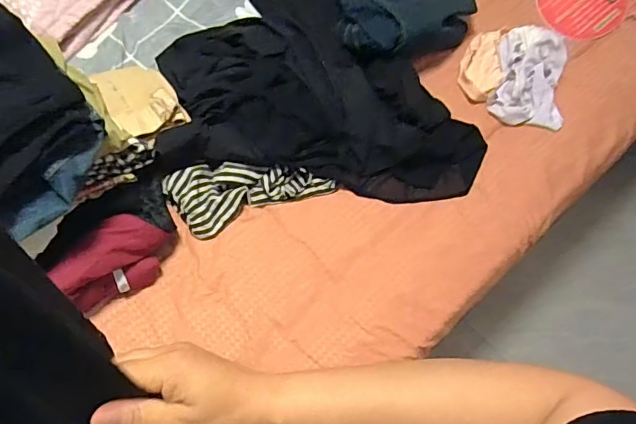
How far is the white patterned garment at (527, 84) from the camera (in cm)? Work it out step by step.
Opposite edges: (530, 25), (530, 126)
True size: about 21.9 cm
Apparent size = 126 - 25 = 101 px
Focal length: about 480 px
Distance = focal length * true size / apparent size = 480 * 21.9 / 101 = 104.1 cm
